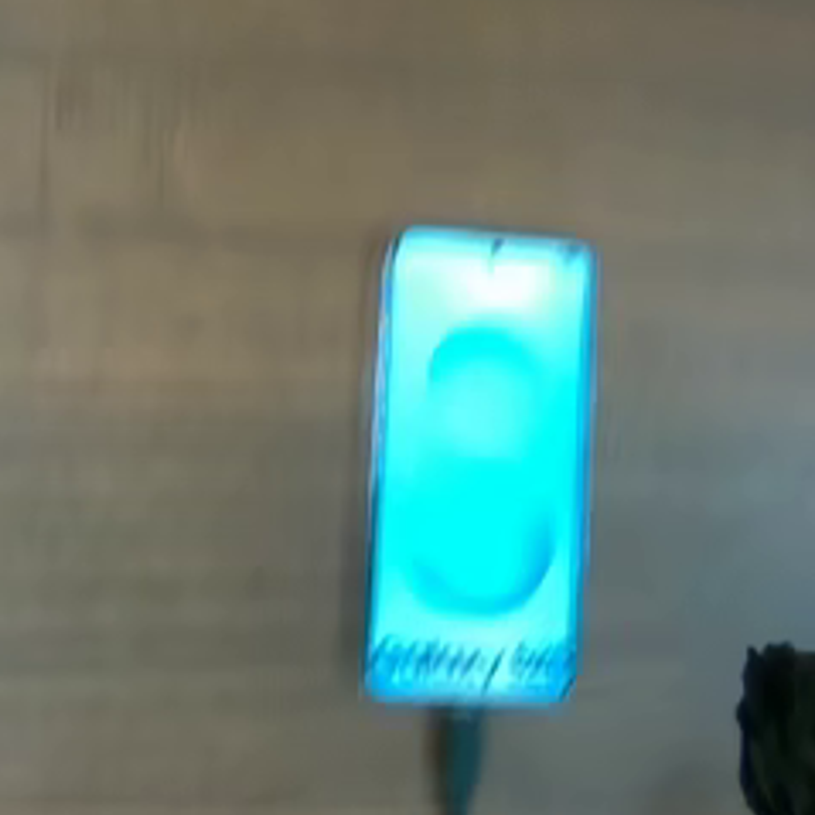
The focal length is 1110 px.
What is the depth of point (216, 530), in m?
0.344
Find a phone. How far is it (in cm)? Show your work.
Position in the image: (489, 318)
Edge pixels: (473, 705), (487, 235)
Size in the image = √((487 − 473)² + (705 − 235)²) = 470 px
Actual size ≈ 14.9 cm
Distance = focal length × actual size ÷ size in the image = 1110 × 14.9 ÷ 470 = 35.2 cm
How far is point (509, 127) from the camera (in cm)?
37.4
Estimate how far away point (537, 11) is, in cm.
37.9
